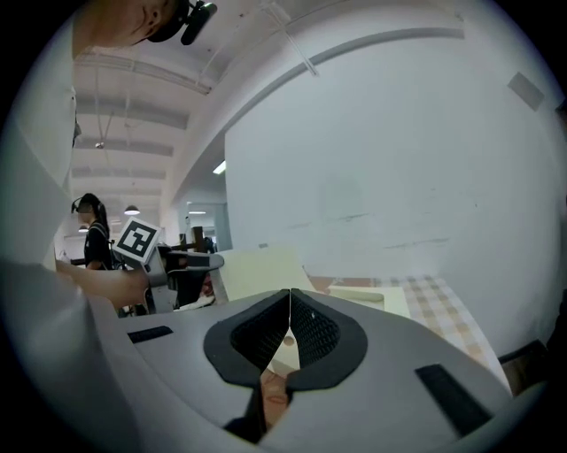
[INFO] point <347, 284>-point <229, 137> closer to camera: Point <347, 284>.
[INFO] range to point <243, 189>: 1.031 meters.
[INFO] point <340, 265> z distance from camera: 0.618 meters.
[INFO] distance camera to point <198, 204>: 4.015 meters.
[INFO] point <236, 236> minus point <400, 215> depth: 0.669 meters.
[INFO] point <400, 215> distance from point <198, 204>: 5.026 meters.
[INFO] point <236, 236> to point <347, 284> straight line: 0.948 meters.
